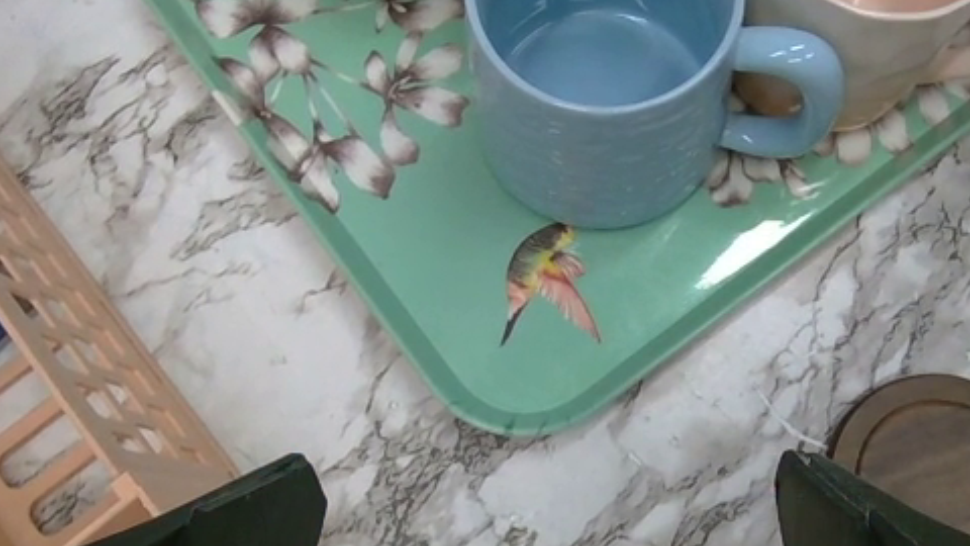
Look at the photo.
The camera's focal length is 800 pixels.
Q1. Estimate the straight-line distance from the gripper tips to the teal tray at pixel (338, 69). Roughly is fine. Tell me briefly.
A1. Distance from the fingertips to the teal tray: 265 millimetres.

